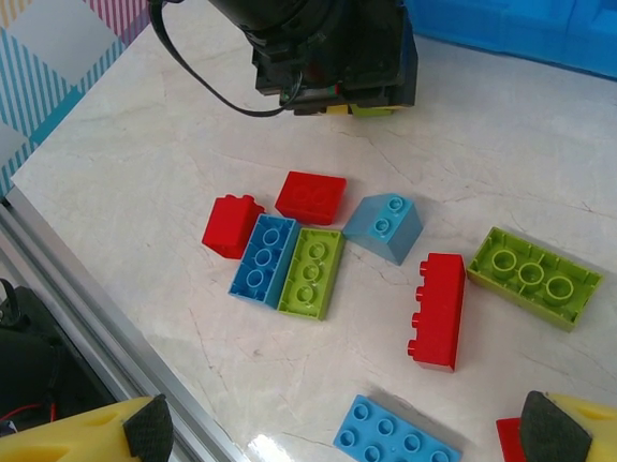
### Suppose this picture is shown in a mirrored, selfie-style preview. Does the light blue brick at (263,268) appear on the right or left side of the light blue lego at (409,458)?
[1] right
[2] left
[1] right

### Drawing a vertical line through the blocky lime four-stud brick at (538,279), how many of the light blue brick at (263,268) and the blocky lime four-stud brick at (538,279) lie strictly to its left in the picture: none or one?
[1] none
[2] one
[2] one

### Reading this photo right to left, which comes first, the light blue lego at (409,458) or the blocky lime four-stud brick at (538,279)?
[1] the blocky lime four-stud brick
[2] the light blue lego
[1] the blocky lime four-stud brick

